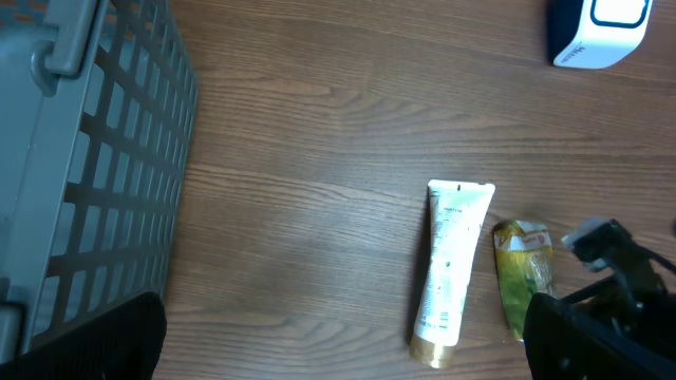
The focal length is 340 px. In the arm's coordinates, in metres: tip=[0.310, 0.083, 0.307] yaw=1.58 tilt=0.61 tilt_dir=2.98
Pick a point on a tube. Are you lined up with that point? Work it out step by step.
Tube: at (458, 198)
Spot straight below the gripper: (308, 256)
Offset right in the picture: about 0.173 m
Offset up in the picture: about 0.068 m
Picture right, in the arm's axes = (cos(yaw), sin(yaw)) = (cos(1.58), sin(1.58)) = (-0.009, 1.000)
Picture up, in the arm's axes = (-sin(yaw), cos(yaw)) = (-1.000, -0.009)
Move = offset right * picture right + offset up * picture up = 0.173 * (-0.009, 1.000) + 0.068 * (-1.000, -0.009) = (-0.070, 0.172) m
Target = tip + move = (0.310, 0.083) + (-0.070, 0.172) = (0.240, 0.255) m
Length of the move = sqrt((-0.070)^2 + 0.172^2) = 0.186 m
Lined up (within 0.02 m)? 0.186 >= 0.02, so no
